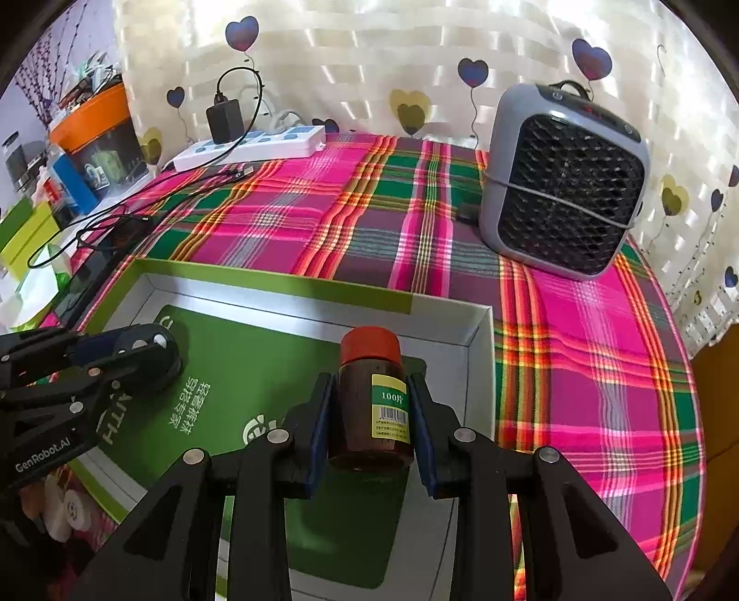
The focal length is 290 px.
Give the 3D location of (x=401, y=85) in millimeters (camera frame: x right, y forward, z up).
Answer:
(47, 305, 315)

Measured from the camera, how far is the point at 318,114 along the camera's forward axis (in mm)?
368

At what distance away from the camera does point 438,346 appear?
0.149m

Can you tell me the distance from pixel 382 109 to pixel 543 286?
1.121 ft

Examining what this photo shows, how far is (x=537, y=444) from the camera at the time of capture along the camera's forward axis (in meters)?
0.114

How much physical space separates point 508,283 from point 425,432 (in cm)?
13.8

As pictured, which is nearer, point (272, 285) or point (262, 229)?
point (272, 285)

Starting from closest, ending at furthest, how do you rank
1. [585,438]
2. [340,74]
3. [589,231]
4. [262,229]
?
[585,438]
[589,231]
[262,229]
[340,74]

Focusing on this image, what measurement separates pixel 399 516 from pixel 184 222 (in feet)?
0.992

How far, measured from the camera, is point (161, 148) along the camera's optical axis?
0.357m

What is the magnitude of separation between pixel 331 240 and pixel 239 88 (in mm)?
393

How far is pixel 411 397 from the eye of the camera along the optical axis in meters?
0.099

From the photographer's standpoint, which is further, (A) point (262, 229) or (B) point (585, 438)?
(A) point (262, 229)

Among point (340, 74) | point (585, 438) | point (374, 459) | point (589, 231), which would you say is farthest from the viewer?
point (340, 74)

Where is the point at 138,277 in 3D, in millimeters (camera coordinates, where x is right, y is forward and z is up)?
(-176, 165, 25)

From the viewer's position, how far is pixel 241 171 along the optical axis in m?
0.304

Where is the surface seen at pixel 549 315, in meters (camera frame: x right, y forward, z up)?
(0.120, 0.160, -0.003)

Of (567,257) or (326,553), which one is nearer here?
(326,553)

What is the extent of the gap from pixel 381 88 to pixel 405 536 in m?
0.471

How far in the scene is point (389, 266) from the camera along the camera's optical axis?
0.629 feet

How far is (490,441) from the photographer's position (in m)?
0.072

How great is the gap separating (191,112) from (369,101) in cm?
35.4

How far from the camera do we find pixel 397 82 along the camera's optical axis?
0.303 meters
